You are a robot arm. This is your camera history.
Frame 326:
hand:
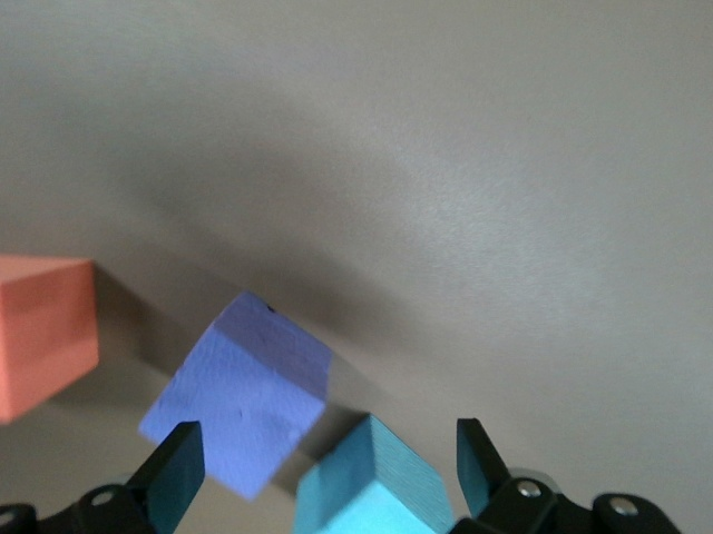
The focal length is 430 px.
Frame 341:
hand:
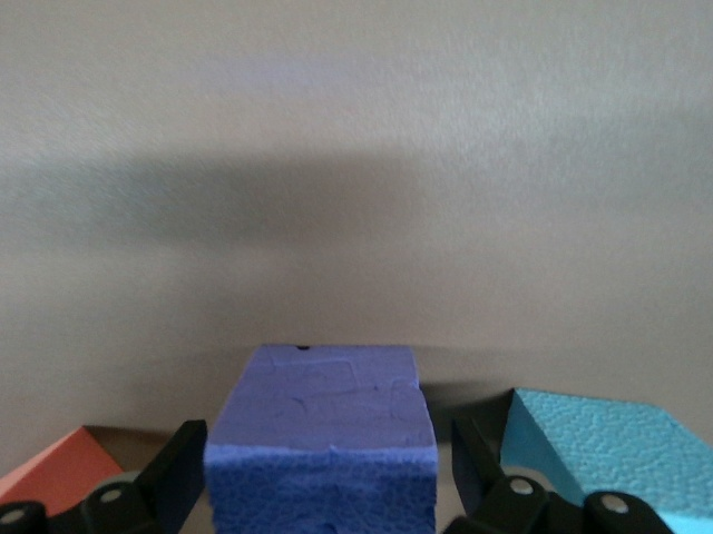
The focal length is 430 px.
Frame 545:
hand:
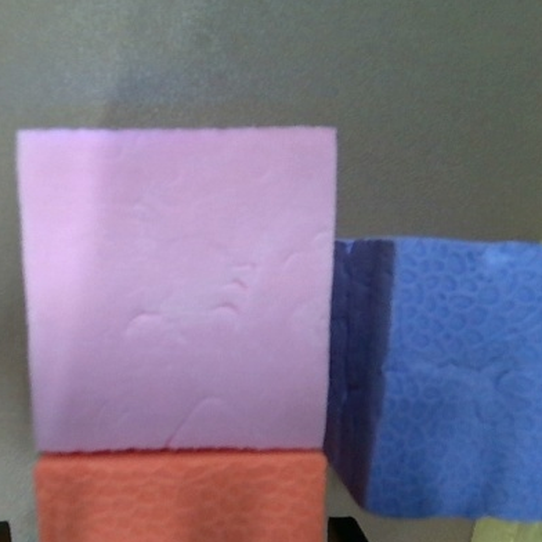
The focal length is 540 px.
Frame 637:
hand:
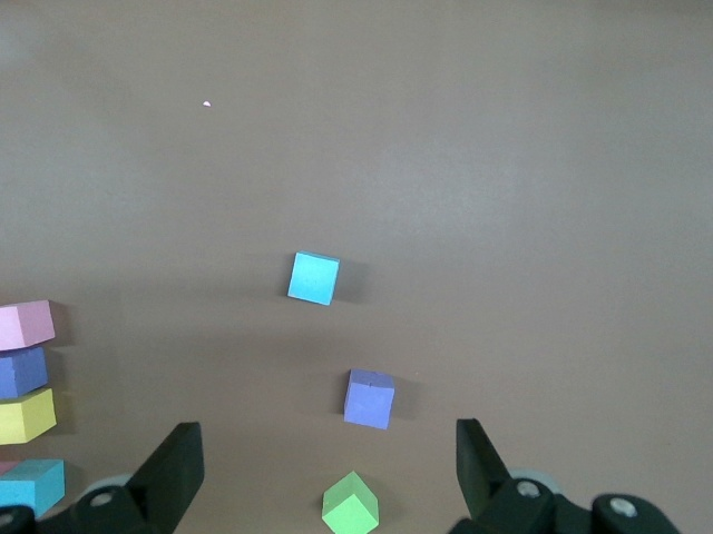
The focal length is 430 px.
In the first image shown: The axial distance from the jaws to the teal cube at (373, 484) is 2.1 cm.
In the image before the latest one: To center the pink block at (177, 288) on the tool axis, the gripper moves 0.5 cm right and 7.5 cm up.
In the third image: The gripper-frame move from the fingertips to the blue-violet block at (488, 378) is 6.5 cm right, 5.7 cm up and 5.4 cm back.
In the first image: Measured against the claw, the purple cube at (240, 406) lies left.
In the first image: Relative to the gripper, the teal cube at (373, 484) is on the right.
